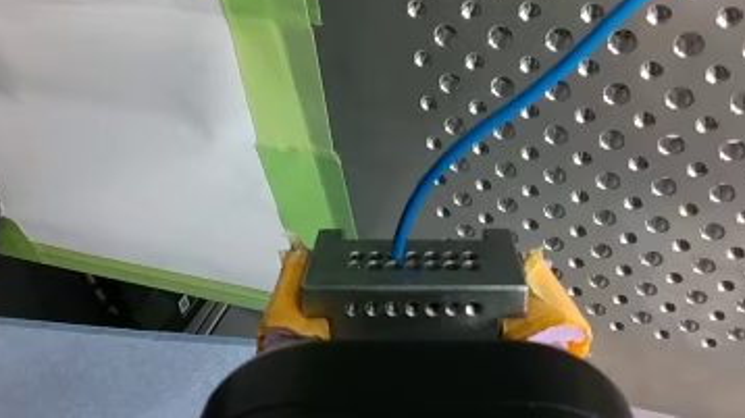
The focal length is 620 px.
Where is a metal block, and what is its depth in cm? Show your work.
Pixel: (440, 296)
Opposite edges: (304, 283), (525, 283)
Apparent size = 525 − 304 = 221 px
Real size ≈ 4.0 cm
Distance from the camera = focal length × real size / apparent size = 620 × 4.0 / 221 = 11.2 cm
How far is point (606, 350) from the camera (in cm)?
32.0
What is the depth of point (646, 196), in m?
0.247
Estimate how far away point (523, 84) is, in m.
0.233
